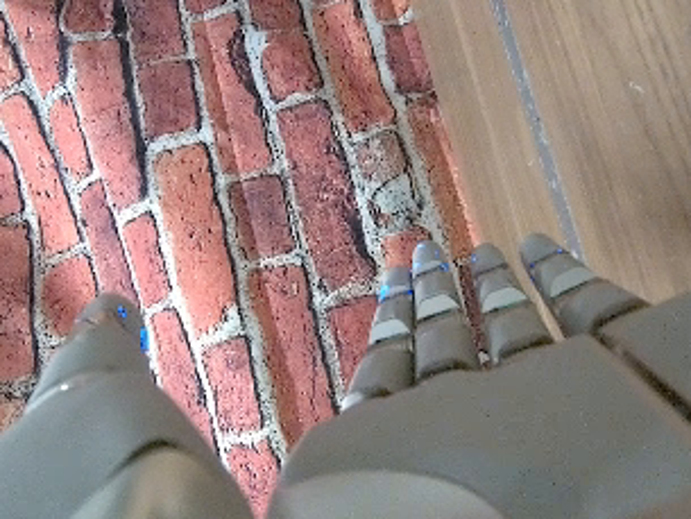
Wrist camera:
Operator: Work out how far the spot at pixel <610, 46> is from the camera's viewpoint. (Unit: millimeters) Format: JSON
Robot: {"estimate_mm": 182}
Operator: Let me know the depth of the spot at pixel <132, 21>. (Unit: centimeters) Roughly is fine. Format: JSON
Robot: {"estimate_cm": 58}
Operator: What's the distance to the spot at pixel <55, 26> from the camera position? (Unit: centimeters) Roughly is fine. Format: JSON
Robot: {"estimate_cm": 58}
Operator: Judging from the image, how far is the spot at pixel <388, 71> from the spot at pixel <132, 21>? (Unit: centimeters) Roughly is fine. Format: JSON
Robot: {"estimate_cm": 30}
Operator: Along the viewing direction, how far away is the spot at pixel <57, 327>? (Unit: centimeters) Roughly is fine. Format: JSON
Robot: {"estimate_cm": 58}
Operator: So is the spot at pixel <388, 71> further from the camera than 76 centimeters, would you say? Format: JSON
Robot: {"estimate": false}
